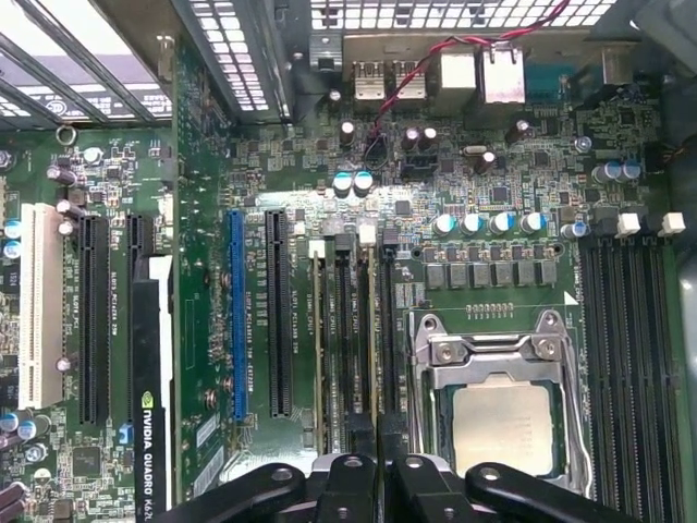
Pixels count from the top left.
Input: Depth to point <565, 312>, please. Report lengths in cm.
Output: about 20 centimeters
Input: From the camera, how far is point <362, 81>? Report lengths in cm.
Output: about 19 centimeters
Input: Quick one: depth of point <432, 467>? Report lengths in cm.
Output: about 11 centimeters
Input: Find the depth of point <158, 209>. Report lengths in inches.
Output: about 8 inches
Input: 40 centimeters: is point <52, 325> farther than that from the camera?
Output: nope
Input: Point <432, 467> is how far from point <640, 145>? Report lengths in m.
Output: about 0.19 meters
